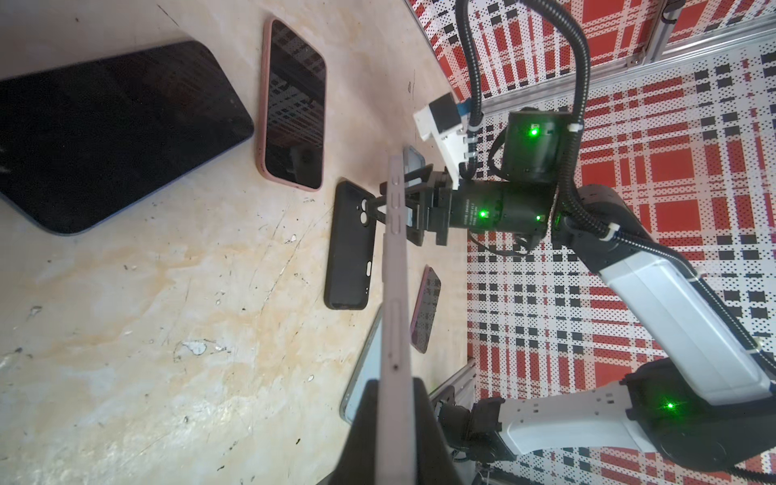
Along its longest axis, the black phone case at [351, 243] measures 0.152 meters.
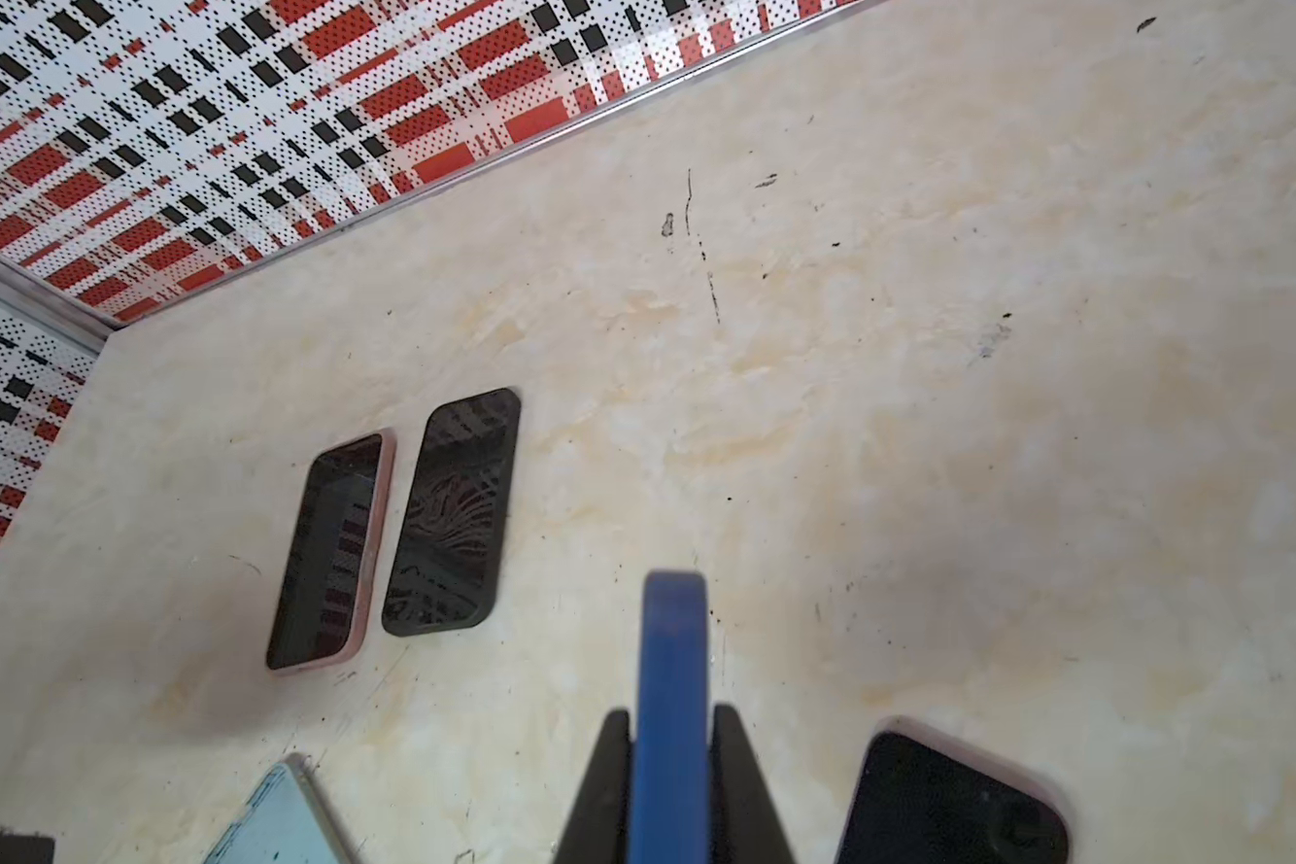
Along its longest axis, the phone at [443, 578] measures 0.146 meters.
